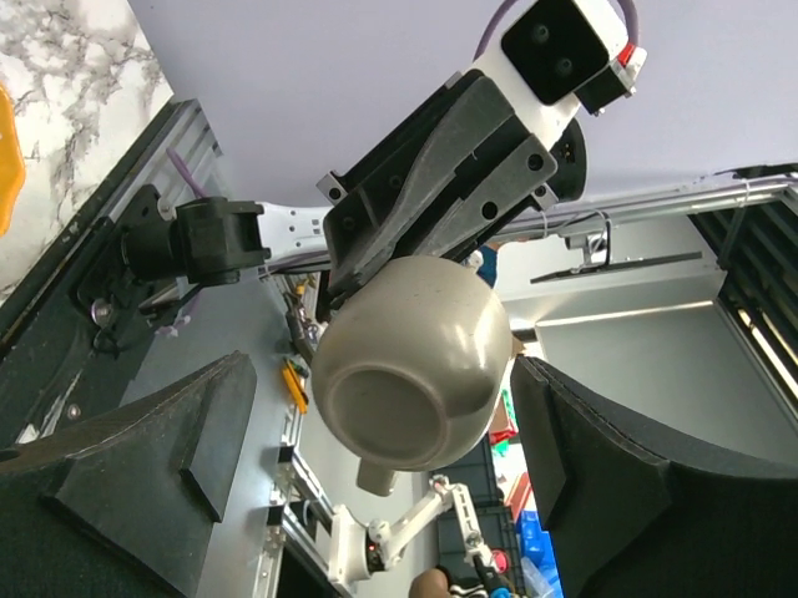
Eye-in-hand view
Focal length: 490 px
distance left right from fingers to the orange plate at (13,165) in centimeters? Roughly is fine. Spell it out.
twenty-five centimetres to the left

